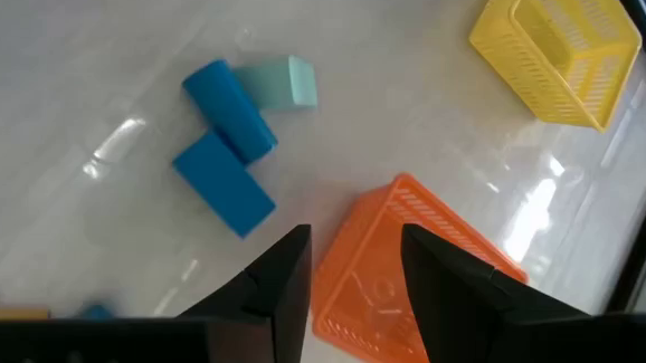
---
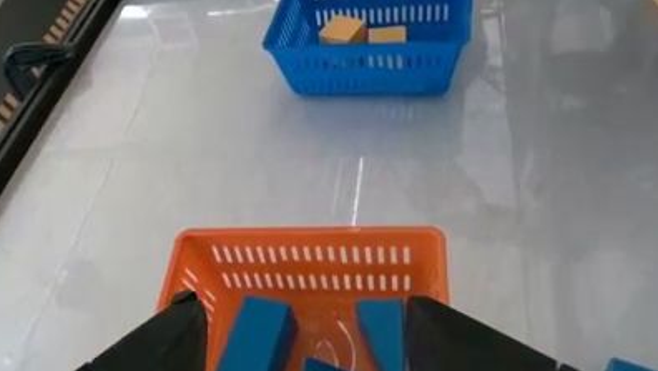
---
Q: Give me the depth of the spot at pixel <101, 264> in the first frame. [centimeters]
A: 21.1 cm
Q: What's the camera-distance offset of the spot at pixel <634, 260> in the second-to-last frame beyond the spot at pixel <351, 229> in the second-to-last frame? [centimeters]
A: 18.9 cm
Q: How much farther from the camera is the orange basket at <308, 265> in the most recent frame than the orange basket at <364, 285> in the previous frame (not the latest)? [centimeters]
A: 4.3 cm
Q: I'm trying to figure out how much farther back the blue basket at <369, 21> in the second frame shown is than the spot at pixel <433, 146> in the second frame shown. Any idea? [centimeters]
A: 8.9 cm
